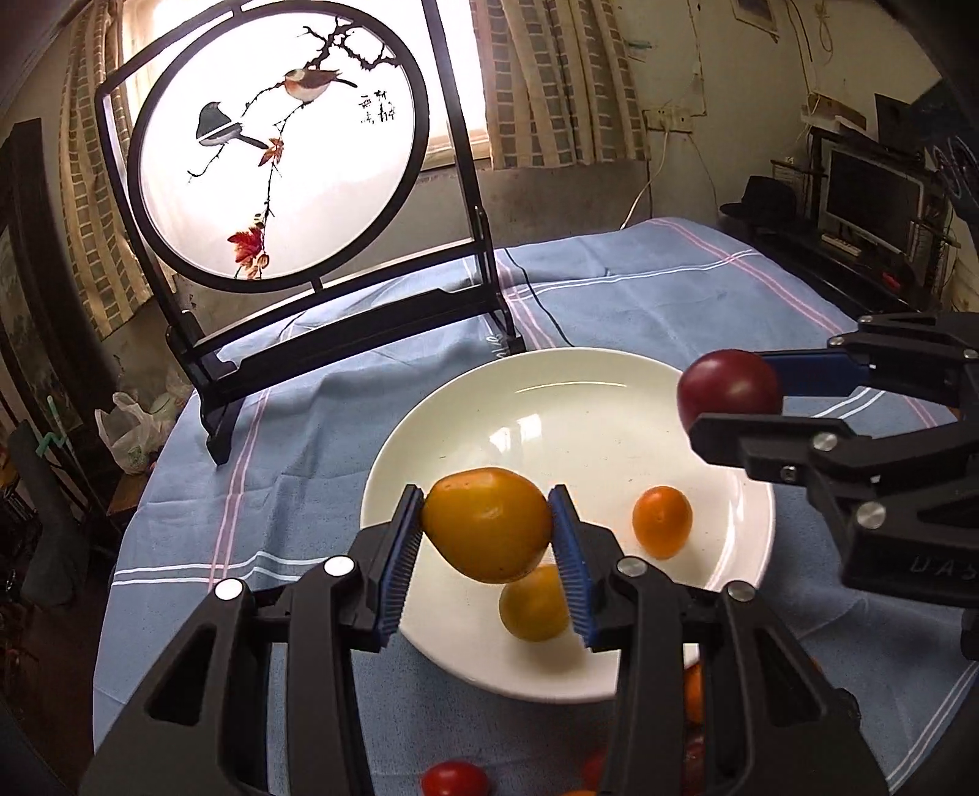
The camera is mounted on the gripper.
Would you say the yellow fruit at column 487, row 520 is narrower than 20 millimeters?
no
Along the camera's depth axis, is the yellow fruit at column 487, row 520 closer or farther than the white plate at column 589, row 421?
closer
